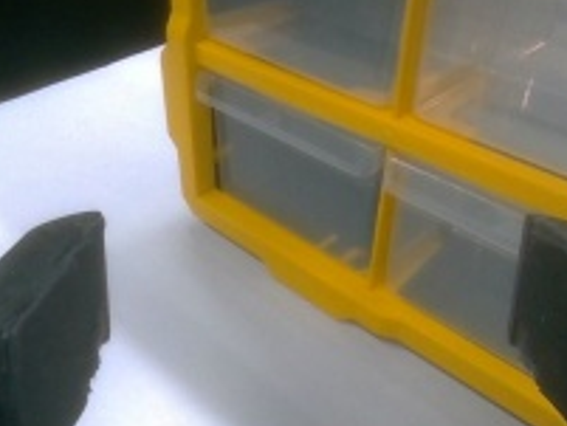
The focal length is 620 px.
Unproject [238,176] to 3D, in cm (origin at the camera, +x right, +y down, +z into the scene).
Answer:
(-2.6, -2.1, 35.4)

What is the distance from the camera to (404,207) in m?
0.275

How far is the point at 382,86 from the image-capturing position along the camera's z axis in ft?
0.831

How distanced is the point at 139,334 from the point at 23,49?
32.3 centimetres

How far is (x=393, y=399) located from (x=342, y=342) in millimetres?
39

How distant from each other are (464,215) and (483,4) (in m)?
0.077

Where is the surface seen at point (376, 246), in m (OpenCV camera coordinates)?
(0.043, 0.016, 0.291)

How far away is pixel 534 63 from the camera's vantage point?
211 mm

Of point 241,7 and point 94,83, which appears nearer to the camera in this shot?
point 241,7

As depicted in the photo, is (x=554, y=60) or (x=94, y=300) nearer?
(x=94, y=300)

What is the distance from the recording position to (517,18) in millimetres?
208

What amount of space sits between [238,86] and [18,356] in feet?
0.837

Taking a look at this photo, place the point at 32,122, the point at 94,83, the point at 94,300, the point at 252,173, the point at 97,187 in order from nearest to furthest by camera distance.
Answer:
the point at 94,300 < the point at 252,173 < the point at 97,187 < the point at 32,122 < the point at 94,83

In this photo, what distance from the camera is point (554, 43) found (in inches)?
8.01

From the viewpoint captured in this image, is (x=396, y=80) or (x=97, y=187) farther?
(x=97, y=187)

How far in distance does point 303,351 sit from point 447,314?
2.82 inches

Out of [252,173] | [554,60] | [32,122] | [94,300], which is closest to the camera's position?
[94,300]

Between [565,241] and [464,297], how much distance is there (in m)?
0.194

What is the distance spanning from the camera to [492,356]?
0.276 metres

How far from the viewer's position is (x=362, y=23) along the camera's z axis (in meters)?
0.248

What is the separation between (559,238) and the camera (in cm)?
9.1

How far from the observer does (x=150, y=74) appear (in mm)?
548

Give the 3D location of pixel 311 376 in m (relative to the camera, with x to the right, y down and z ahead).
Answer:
(0.013, 0.078, 0.295)
